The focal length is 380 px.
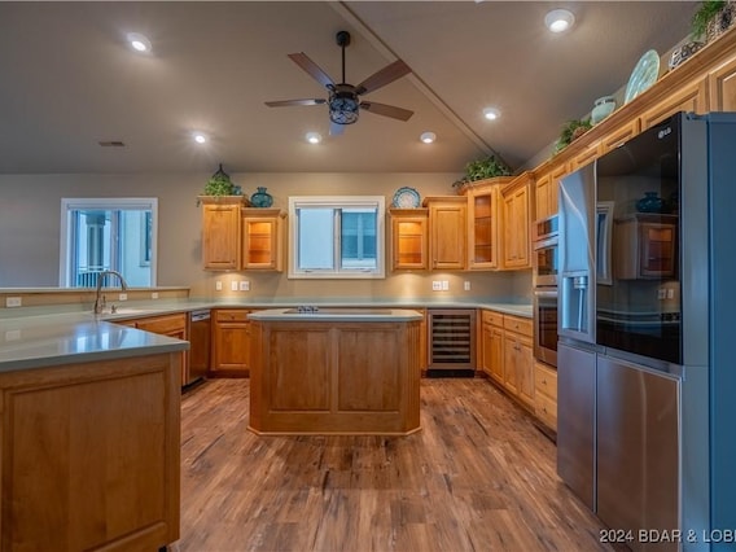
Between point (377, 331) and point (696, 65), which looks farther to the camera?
point (377, 331)

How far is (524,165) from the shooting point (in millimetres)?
5032

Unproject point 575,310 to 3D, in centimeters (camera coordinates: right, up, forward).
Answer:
(109, -18, 196)

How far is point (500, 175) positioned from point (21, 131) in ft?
19.6

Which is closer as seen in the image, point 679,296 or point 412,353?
point 679,296

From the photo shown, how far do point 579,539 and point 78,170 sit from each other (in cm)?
684

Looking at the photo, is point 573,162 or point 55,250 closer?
point 573,162

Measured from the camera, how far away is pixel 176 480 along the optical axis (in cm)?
161

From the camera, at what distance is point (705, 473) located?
4.22ft

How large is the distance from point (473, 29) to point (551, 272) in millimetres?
2014

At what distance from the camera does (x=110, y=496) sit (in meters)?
1.45

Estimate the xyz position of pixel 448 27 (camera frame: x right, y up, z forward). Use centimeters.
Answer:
(65, 199, 302)

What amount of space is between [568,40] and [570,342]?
2.32m

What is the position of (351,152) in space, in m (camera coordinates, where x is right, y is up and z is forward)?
(-0.22, 1.66, 5.05)

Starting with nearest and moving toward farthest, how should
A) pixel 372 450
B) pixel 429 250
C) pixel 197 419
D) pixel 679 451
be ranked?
pixel 679 451 < pixel 372 450 < pixel 197 419 < pixel 429 250

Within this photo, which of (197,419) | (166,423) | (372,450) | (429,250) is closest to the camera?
(166,423)

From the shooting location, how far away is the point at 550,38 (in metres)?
2.86

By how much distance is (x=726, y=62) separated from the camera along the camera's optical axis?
166cm

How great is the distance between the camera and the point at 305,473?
2.32 meters

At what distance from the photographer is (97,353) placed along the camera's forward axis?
1425mm

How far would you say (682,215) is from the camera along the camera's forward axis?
52.4 inches

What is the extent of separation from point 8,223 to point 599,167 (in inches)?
287

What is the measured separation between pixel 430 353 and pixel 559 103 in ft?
9.92
